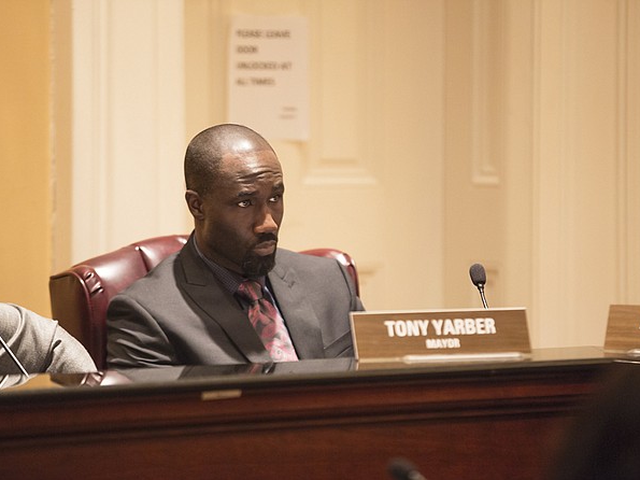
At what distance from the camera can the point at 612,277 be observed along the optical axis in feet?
27.9

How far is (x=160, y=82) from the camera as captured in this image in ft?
23.6

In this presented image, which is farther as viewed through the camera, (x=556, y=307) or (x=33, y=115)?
(x=556, y=307)

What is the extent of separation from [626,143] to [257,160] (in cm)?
342

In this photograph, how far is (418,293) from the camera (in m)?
9.08

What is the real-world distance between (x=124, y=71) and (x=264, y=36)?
1.41m

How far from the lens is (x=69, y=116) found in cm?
690

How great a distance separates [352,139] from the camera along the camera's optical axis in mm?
8851

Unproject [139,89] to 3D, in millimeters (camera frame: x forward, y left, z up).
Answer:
(7133, 567, 471)

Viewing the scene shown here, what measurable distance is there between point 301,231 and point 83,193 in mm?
1885

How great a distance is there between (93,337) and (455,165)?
388cm

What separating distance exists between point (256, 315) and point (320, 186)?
3.50 metres

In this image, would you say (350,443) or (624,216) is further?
(624,216)

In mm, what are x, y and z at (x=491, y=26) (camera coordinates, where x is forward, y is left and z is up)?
(8609, -648, 809)

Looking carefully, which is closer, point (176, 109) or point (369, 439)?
point (369, 439)

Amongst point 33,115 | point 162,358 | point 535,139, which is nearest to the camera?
point 162,358

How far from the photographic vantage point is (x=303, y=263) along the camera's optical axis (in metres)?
5.73

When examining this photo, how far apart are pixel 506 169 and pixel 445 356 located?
183 inches

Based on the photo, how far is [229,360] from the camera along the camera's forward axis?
4922 mm

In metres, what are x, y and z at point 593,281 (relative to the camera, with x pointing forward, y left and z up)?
(8.45, -1.02, -0.15)

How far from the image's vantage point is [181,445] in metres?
3.46

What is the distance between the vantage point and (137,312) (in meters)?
4.98

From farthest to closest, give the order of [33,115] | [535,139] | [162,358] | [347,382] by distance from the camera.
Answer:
[535,139], [33,115], [162,358], [347,382]
